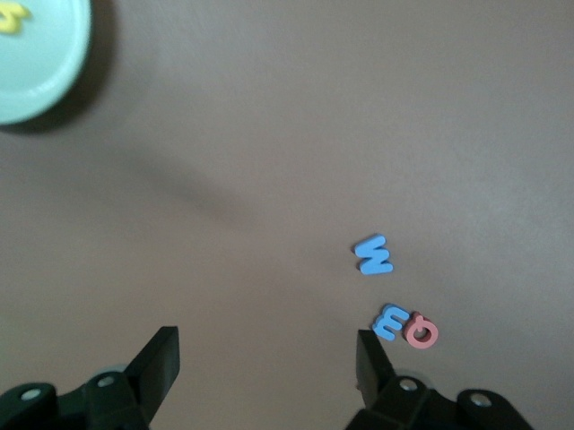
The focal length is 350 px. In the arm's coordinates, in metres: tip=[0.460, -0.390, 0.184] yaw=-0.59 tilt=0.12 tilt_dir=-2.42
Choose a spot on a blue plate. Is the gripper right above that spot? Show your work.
Blue plate: at (42, 55)
Where the gripper would land: (285, 243)
Offset right in the image ≈ -0.214 m
Offset up in the image ≈ 0.181 m
Image right, in the arm's axes = (cos(yaw), sin(yaw)) = (cos(-0.59), sin(-0.59)) = (0.831, -0.556)
Image up, in the arm's axes = (-sin(yaw), cos(yaw)) = (0.556, 0.831)
Move = offset right · image right + offset up · image up = -0.214 · (0.831, -0.556) + 0.181 · (0.556, 0.831) = (-0.077, 0.269) m
Target = tip + move = (0.460, -0.390) + (-0.077, 0.269) = (0.383, -0.121) m
Distance to move = √((-0.077)² + 0.269²) = 0.280 m
Lined up (within 0.02 m)? 0.280 ≥ 0.02, so no
